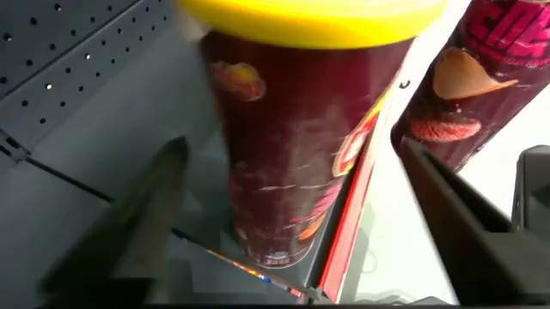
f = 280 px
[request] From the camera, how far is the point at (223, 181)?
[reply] ~26.6 cm
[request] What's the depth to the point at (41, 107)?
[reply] ~27.6 cm
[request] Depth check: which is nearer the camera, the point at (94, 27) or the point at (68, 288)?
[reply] the point at (68, 288)
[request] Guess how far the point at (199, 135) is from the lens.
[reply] ~29.5 cm
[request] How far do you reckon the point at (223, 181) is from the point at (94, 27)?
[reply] ~22.1 cm
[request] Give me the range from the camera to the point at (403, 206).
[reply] ~128.3 cm
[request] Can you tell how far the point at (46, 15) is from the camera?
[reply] ~25.7 cm
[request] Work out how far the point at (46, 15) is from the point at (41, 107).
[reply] ~8.5 cm
